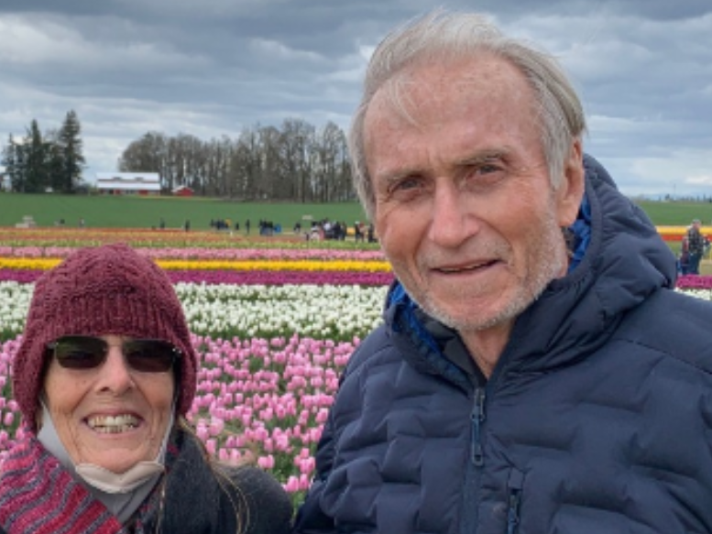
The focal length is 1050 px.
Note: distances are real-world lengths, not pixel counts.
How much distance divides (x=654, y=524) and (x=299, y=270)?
21789 mm

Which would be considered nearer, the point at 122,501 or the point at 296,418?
the point at 122,501

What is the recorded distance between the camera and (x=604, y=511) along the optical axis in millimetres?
2038

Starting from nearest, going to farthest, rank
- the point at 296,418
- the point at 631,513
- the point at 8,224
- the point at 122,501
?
1. the point at 631,513
2. the point at 122,501
3. the point at 296,418
4. the point at 8,224

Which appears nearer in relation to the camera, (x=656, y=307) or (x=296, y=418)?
(x=656, y=307)

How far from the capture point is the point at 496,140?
2.13 meters

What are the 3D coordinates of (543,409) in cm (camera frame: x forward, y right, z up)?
(211, 38, -29)

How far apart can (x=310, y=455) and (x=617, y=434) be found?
430 cm

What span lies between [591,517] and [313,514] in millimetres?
824

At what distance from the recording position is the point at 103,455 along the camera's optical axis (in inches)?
95.9

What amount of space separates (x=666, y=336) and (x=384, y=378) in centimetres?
69

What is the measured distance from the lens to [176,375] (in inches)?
104

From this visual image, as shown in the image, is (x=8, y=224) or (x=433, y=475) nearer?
(x=433, y=475)

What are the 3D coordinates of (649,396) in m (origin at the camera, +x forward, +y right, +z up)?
(2.04, 0.57, -0.25)

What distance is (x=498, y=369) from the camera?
2.18 metres

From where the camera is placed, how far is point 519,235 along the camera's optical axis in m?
2.18

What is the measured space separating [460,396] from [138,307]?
2.58ft

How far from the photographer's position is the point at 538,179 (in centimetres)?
218

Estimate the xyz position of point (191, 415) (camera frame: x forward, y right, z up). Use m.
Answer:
(7.24, -1.13, -1.02)

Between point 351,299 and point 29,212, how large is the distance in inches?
2380

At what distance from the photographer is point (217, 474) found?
2572 mm

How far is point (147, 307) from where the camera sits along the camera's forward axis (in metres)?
2.48

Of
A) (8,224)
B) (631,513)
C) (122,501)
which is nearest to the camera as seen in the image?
(631,513)
